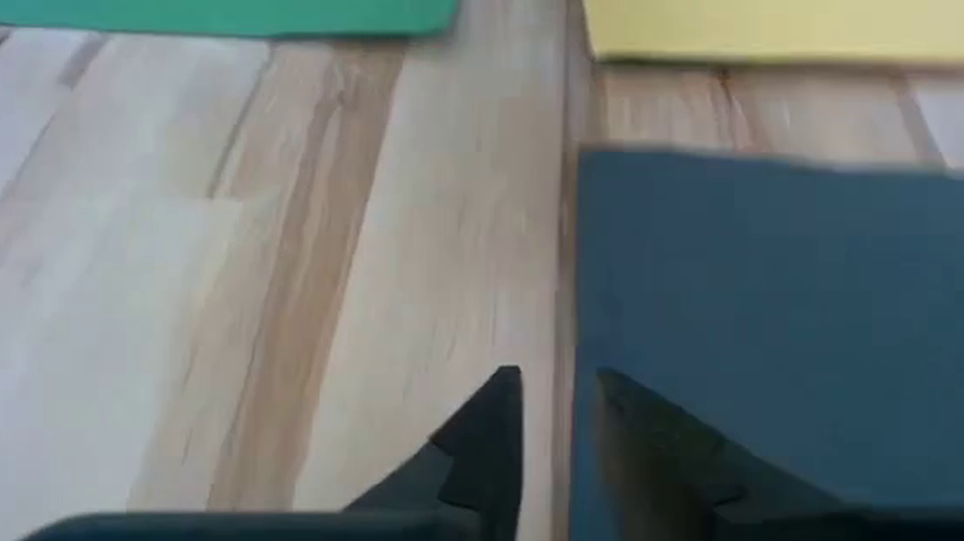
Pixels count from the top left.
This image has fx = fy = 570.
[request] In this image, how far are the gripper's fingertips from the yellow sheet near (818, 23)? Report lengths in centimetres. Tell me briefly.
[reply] 25.0 centimeters in a straight line.
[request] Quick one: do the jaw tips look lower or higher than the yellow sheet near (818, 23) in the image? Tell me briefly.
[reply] The jaw tips are lower in the image.
